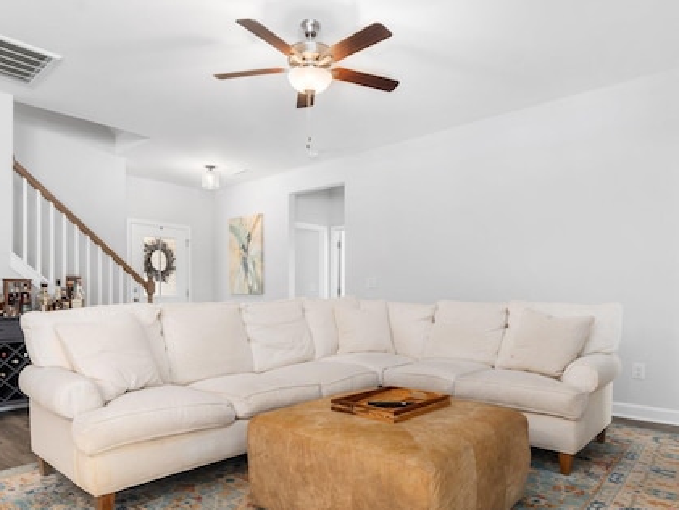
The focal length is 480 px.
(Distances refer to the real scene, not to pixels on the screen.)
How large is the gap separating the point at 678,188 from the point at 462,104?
5.89 feet

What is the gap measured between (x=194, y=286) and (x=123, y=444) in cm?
574

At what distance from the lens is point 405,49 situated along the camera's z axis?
11.1 ft

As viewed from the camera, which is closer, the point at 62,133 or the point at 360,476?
the point at 360,476

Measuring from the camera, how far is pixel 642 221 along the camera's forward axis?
12.4 feet

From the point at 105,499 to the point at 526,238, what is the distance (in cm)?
381

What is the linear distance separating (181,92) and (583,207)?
3.46 m

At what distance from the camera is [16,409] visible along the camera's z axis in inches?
150

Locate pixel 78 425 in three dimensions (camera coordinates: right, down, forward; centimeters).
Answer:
(-110, 72, 193)

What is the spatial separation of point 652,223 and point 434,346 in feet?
6.24

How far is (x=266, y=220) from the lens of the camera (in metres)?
6.90

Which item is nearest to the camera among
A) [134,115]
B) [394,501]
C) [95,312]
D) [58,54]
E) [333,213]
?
[394,501]

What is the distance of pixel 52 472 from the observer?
2431 millimetres

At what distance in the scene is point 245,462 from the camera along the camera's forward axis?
106 inches

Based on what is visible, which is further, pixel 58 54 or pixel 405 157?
pixel 405 157

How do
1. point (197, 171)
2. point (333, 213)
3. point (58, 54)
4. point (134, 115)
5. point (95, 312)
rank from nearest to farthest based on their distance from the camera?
point (95, 312), point (58, 54), point (134, 115), point (197, 171), point (333, 213)

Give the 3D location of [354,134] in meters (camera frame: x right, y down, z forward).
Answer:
(0.15, -1.23, 5.17)

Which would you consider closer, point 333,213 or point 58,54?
point 58,54

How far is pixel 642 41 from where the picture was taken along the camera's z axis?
3314mm

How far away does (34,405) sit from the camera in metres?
2.40

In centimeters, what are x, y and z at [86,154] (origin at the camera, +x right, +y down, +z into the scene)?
(-283, -110, 544)

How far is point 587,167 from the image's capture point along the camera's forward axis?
13.4 feet

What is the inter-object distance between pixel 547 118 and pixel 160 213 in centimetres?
537
